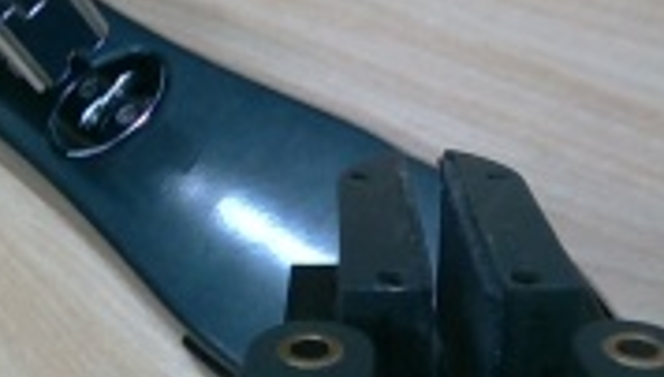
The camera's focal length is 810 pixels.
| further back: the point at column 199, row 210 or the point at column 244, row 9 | point at column 244, row 9 |
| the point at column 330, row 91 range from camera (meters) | 0.173 |
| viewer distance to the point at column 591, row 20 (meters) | 0.163 |
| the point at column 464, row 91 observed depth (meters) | 0.162 |
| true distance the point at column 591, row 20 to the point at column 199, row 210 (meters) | 0.087 |
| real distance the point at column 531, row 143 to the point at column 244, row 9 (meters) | 0.081 |
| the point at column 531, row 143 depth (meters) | 0.151 |
